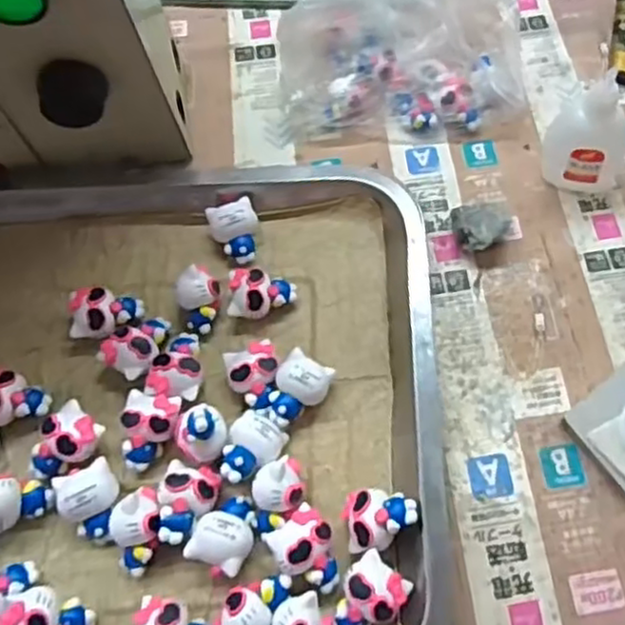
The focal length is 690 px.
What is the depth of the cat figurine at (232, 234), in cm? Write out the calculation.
Endpoints: (225, 201), (247, 265)
Physical span ≈ 3.7 cm
Apparent span = √((247 − 225)² + (265 − 201)²) = 68 px
Depth = focal length × physical span ÷ apparent span = 690 × 3.7 ÷ 68 = 37.5 cm
